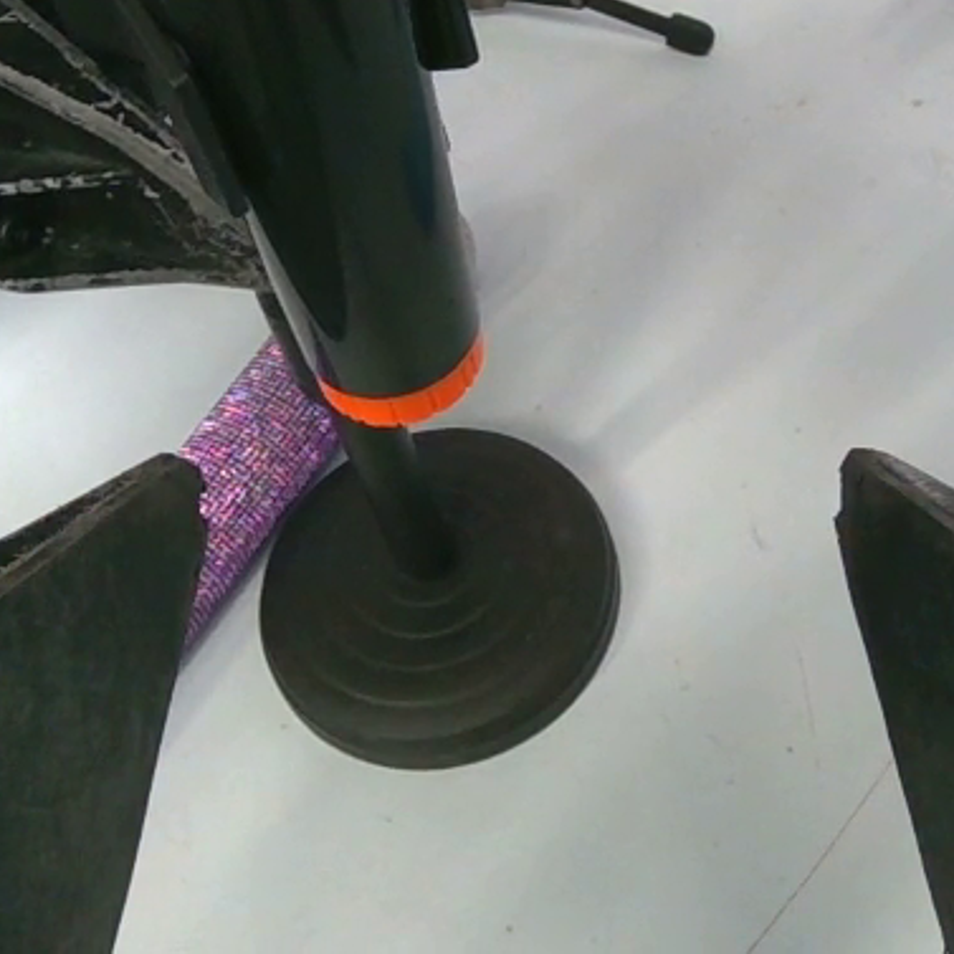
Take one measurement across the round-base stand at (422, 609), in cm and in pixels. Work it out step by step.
Physical span ~ 10.7 cm
Endpoints: (275, 671), (608, 531)
Apparent span = sqrt((608 - 275)**2 + (671 - 531)**2) = 361 px
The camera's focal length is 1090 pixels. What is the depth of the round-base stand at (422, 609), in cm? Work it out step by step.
Distance from the camera = focal length * physical span / apparent span = 1090 * 10.7 / 361 = 32.3 cm
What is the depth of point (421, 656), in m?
0.311
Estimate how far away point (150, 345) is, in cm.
43.0
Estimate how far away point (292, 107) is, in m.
0.144
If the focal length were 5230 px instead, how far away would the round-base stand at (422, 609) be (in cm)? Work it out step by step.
Distance from the camera = focal length * physical span / apparent span = 5230 * 10.7 / 361 = 155.0 cm
